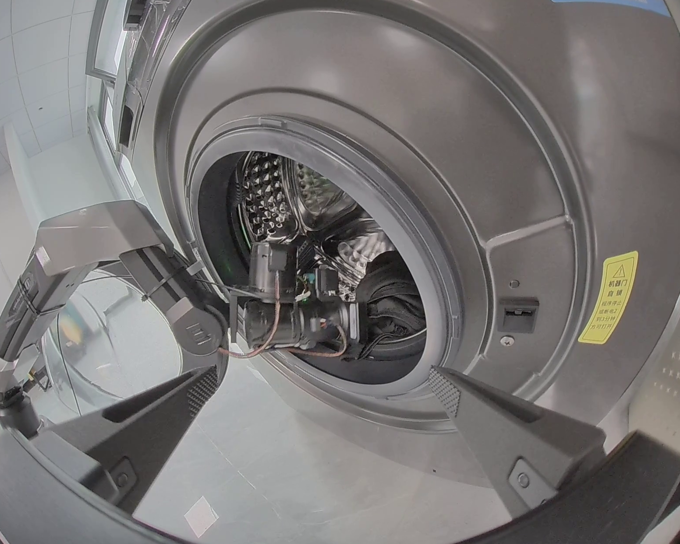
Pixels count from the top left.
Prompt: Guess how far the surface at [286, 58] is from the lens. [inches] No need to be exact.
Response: 3

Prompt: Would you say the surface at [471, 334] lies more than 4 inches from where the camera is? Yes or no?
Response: yes

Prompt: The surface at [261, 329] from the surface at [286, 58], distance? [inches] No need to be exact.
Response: 9

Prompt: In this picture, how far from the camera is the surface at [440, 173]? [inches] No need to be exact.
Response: 4

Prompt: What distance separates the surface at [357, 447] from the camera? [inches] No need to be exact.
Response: 18

